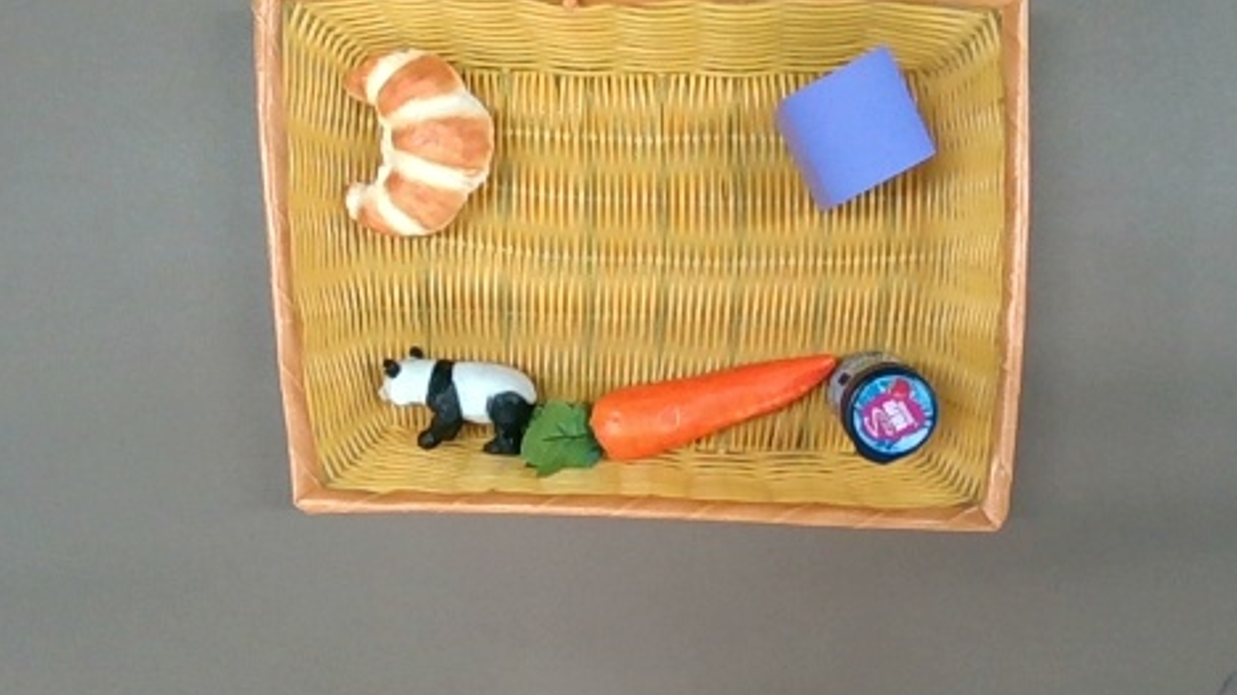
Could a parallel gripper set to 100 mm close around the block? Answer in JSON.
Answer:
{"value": true}
